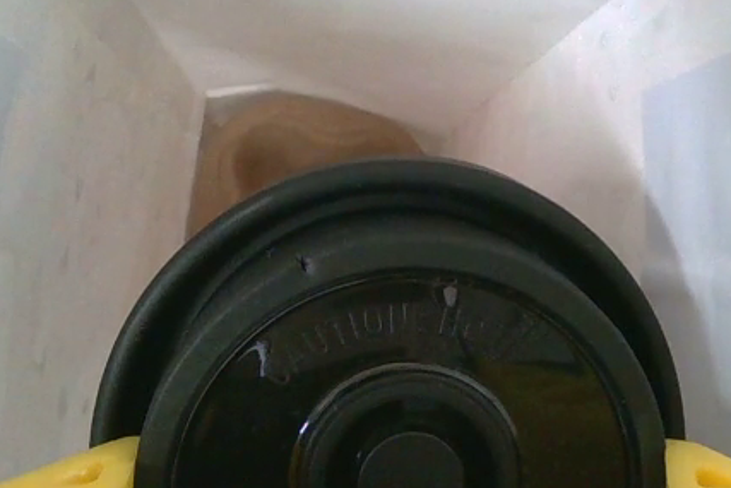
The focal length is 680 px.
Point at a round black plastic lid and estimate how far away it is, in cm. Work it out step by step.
Location: (394, 389)
Endpoints: (146, 419), (661, 419)
Size in the image = 661 - 146 = 515 px
Real size ≈ 6.3 cm
Depth = focal length × real size / size in the image = 680 × 6.3 / 515 = 8.3 cm
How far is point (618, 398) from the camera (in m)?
0.084
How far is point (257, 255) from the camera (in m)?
0.091
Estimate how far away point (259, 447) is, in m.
0.081
